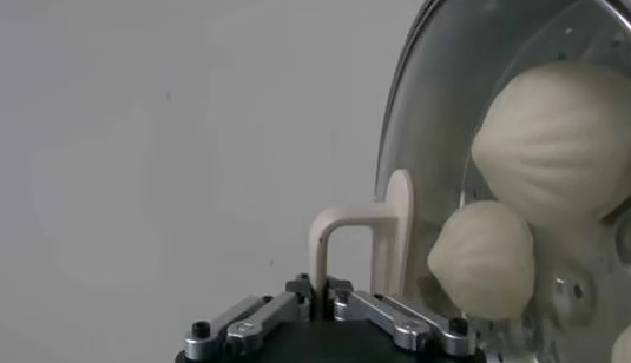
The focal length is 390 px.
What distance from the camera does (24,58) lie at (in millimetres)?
495

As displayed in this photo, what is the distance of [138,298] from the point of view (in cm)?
53.2

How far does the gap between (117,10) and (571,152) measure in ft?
1.746

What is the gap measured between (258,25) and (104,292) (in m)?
0.425

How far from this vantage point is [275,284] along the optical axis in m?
0.539

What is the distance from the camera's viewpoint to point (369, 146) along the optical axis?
52.8cm

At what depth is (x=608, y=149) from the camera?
0.559ft

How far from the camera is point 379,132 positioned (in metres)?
0.526

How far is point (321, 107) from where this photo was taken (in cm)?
51.7

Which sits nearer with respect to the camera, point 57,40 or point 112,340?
point 57,40

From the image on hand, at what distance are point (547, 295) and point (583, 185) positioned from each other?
0.272 ft

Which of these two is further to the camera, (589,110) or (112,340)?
(112,340)

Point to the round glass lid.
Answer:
(435, 114)

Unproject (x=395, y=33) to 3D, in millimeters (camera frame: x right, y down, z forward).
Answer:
(104, -192, 515)

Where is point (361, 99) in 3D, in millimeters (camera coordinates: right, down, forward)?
(60, -108, 520)

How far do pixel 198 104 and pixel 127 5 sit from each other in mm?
155

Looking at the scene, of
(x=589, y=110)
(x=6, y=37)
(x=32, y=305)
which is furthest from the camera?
(x=32, y=305)

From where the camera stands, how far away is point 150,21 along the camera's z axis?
497 millimetres
